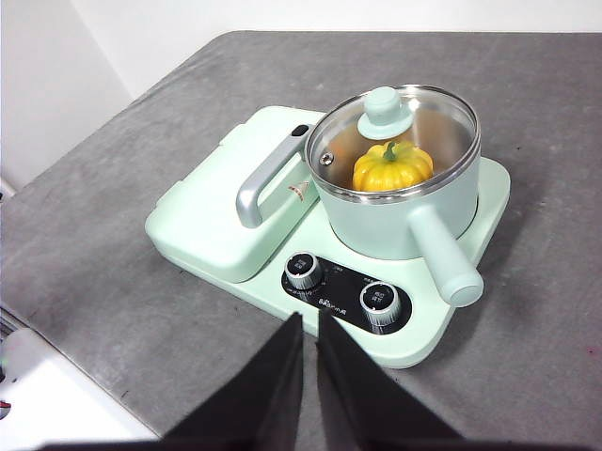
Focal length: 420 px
Input: How far away from the viewer does the mint-green cylindrical steamer pot seen at (415, 221) sit (centimeters)? Digits only.
Output: 36.0
Input: What distance separates the pumpkin seen at (391, 164) from the lid seen at (427, 116) (centimeters)? Digits only.
Output: 5.8
Input: Can you estimate how wide the lid seen at (427, 116) actually is (centimeters)? Digits only.
Output: 10.1
Input: Figure out the length of the lid seen at (427, 116). (Unit: centimeters) Digits only.
Output: 15.6
Input: So how far away from us is the lid seen at (427, 116) in this picture (centimeters)? Digits only.
Output: 41.7
